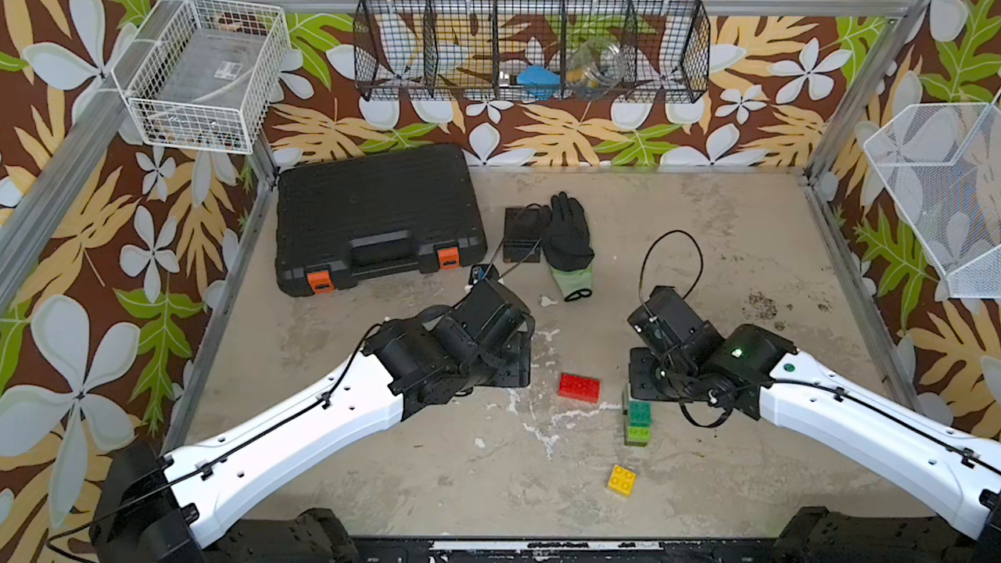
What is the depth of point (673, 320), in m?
0.62
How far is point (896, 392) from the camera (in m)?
0.94
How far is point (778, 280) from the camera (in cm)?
105.8
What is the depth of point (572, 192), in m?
1.19
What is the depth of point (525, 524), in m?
0.81
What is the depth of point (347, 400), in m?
0.49
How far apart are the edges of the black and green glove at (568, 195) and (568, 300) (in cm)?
23.4
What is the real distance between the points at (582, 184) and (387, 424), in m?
0.79
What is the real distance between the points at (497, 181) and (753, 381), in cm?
76.2
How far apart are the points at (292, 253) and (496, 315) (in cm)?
56.8
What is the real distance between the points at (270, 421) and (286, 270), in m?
0.56
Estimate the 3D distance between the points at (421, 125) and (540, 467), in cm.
69.8
